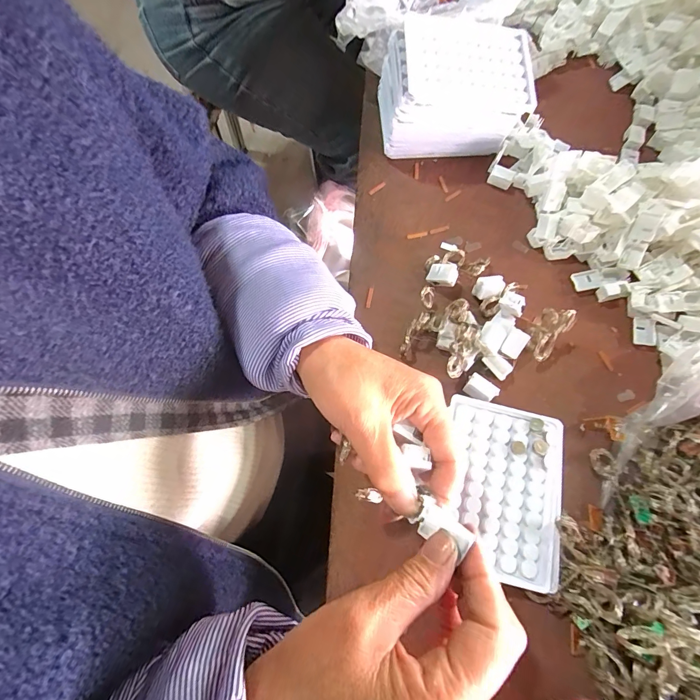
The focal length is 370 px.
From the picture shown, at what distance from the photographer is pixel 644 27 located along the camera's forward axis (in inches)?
18.09

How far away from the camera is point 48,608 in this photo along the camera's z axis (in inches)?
6.70

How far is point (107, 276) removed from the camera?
18.8 centimetres

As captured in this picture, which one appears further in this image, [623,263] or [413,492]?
[623,263]

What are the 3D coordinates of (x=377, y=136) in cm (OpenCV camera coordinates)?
(3.2, -25.0, 42.9)

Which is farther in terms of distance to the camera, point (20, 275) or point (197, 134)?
point (197, 134)

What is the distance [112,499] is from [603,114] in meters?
0.66

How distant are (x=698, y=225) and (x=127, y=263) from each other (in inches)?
19.37

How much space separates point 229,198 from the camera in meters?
0.31

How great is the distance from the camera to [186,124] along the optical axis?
0.29 meters

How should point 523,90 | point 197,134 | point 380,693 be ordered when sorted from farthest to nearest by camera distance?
point 523,90 > point 197,134 > point 380,693

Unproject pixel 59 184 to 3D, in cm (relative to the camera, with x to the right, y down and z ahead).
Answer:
(-13.1, -7.4, 16.5)

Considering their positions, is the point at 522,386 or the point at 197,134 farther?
the point at 522,386

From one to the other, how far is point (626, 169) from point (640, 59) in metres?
0.21

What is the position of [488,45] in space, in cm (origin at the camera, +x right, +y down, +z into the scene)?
(14.1, -30.9, 37.2)

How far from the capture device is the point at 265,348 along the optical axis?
0.26 m

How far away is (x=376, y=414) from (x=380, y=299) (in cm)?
19.0

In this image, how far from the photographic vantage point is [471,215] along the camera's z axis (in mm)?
399

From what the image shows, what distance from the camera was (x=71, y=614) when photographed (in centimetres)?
17.5

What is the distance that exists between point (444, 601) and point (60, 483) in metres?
0.23

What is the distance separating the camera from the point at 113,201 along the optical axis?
18.4 centimetres

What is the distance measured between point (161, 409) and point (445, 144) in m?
0.38

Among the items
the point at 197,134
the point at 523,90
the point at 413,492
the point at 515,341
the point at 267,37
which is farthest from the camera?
the point at 267,37
